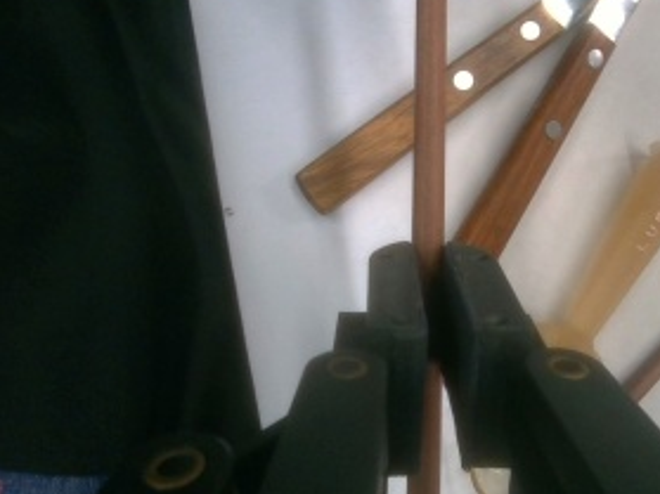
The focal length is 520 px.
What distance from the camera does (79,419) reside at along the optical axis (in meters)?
0.19

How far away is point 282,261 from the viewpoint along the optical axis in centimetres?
17.1

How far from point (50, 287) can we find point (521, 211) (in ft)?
0.55

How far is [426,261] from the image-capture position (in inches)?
3.46

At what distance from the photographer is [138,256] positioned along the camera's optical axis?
195mm

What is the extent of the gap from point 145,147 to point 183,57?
3.4 cm

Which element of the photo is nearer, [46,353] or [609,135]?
[609,135]

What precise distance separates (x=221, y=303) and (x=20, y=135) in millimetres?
93

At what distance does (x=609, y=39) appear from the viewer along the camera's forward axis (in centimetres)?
15.6

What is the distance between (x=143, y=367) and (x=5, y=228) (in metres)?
0.07

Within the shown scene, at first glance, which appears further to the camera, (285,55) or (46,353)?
(46,353)

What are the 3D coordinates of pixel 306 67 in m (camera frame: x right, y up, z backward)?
(-0.007, 0.059, -0.171)

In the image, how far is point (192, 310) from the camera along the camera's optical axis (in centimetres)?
18.8

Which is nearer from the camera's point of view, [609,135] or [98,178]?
[609,135]

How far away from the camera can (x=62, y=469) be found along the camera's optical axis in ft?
0.63

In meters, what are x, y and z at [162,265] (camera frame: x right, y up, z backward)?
(-0.060, -0.007, -0.193)

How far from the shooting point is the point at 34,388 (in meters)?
0.19

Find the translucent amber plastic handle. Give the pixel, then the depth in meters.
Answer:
(637, 235), 0.153 meters
